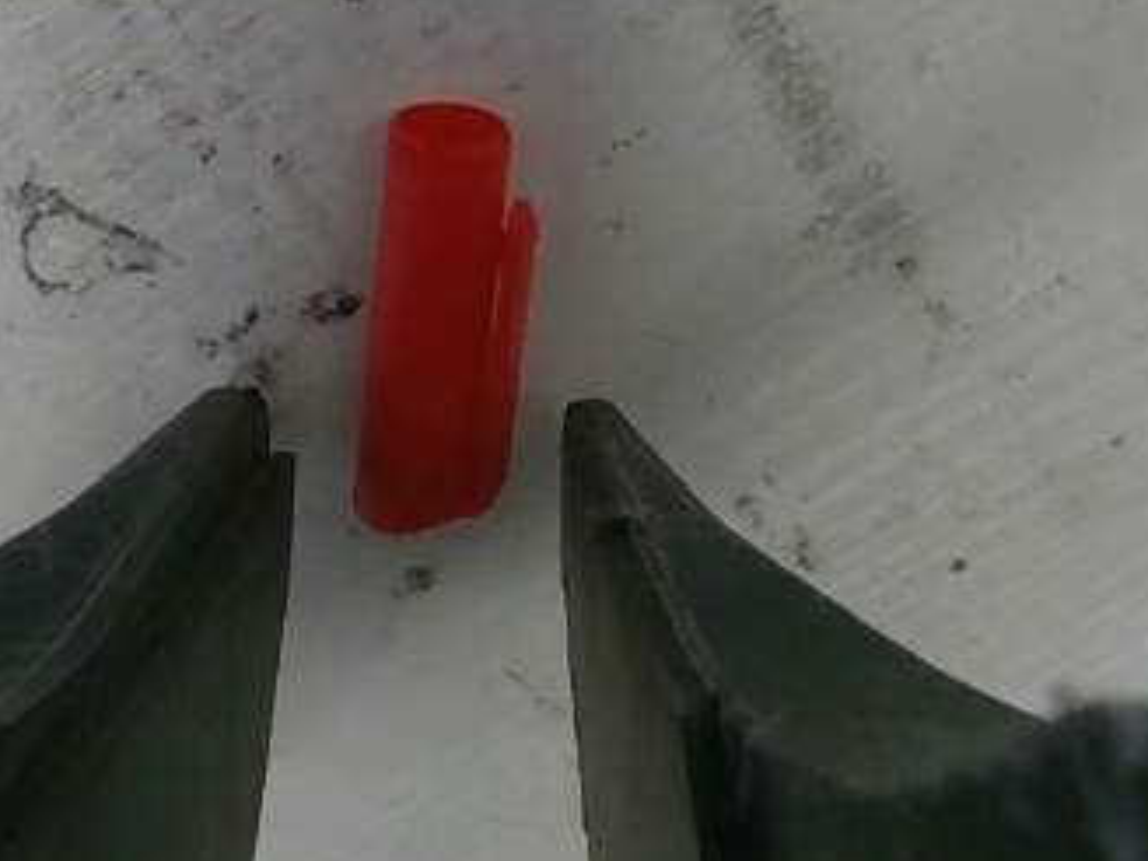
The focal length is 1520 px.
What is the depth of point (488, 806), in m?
0.178
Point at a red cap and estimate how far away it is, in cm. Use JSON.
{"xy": [446, 285], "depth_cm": 13.7}
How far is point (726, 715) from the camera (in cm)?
7.3
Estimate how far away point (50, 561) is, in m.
0.098
